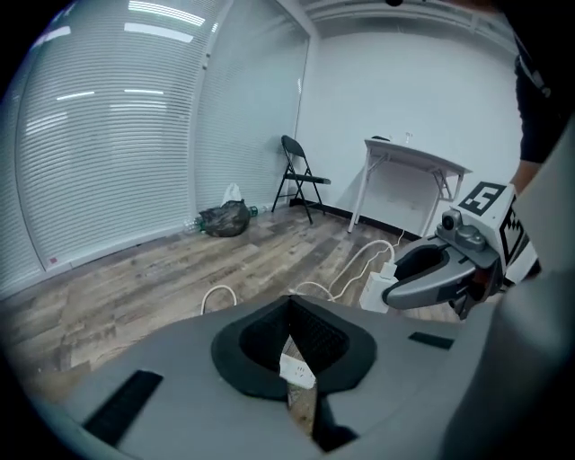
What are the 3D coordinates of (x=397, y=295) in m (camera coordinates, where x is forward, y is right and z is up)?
(0.105, 0.107, -0.064)

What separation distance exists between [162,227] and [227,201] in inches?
18.79

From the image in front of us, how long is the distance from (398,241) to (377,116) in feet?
4.450

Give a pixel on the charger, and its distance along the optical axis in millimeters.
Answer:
[380,287], 124 millimeters

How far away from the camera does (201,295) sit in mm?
417

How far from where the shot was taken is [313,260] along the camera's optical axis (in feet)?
2.349

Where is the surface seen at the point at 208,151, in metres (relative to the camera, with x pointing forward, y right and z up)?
(0.786, -0.554, 0.547)

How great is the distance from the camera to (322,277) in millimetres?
608

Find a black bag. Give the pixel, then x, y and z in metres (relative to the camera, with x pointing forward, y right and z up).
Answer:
(225, 218), at (0.806, -0.394, 0.071)

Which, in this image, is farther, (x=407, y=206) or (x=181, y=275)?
(x=407, y=206)

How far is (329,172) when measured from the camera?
5.099 feet

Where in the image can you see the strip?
(296,371)

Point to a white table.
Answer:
(411, 155)

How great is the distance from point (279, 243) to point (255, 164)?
795mm

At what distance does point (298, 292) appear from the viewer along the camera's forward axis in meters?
0.506

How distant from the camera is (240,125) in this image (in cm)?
87.9

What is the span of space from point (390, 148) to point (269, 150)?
1.048 meters

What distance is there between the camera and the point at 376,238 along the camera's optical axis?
1.131 m

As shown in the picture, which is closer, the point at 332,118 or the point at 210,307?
the point at 210,307

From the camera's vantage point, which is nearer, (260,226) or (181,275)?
(181,275)

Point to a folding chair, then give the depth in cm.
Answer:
[301, 175], 119.9 cm

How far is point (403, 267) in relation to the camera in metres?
0.151
